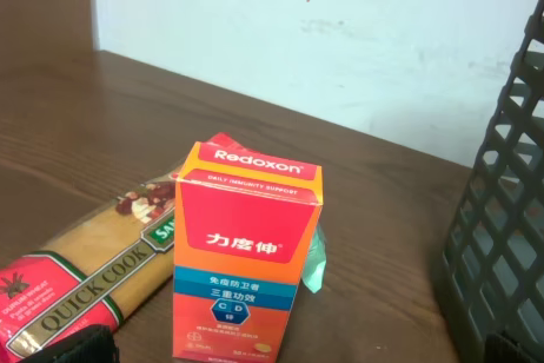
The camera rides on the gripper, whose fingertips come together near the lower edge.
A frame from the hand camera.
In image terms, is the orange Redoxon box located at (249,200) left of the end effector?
Yes
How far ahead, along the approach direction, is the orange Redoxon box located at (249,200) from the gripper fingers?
3.6 in
